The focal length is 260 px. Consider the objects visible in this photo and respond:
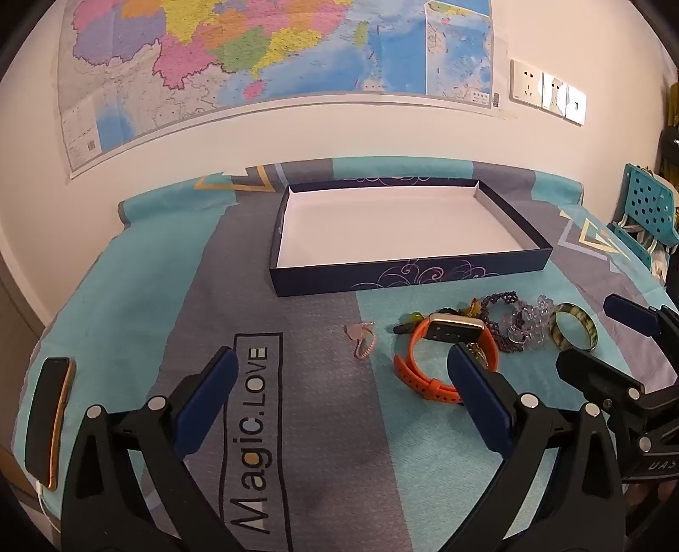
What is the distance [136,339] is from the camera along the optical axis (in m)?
0.181

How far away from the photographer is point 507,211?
297mm

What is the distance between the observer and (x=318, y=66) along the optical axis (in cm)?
30.4

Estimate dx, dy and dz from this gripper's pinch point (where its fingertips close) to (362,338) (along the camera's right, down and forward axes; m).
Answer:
(0.016, 0.013, 0.059)

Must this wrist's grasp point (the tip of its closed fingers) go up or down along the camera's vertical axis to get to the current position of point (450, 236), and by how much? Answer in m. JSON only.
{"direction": "up", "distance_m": 0.078}

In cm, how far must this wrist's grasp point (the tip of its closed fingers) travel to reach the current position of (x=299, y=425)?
6.4

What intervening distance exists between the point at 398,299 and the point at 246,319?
0.129 meters

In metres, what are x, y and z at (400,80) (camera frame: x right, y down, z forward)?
(0.094, -0.305, 0.325)

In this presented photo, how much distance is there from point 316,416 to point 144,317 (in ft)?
0.636

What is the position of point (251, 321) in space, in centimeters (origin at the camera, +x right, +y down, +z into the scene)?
(-7.4, 3.9, 20.3)

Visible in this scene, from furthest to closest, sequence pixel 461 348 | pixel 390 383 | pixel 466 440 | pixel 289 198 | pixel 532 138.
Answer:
pixel 532 138 > pixel 289 198 > pixel 390 383 > pixel 466 440 > pixel 461 348

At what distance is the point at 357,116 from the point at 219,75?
0.238 meters

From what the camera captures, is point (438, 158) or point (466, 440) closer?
point (466, 440)

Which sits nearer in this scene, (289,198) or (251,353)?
(251,353)

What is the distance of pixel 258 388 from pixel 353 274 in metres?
0.116

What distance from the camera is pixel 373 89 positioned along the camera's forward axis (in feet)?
1.095

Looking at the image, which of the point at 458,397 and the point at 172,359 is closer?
the point at 458,397

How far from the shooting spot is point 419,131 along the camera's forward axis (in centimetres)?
37.9

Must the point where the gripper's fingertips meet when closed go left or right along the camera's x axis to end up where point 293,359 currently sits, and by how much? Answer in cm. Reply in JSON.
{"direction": "left", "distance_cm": 3.4}

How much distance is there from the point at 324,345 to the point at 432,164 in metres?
0.362

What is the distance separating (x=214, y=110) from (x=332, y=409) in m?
0.441

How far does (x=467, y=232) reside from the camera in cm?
29.3

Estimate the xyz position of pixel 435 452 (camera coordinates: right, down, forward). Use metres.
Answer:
(0.055, 0.105, 0.120)

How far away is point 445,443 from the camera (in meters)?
0.124

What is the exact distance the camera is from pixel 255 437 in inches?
5.11

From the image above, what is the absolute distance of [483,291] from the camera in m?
0.218

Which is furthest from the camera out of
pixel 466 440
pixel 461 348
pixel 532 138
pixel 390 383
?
pixel 532 138
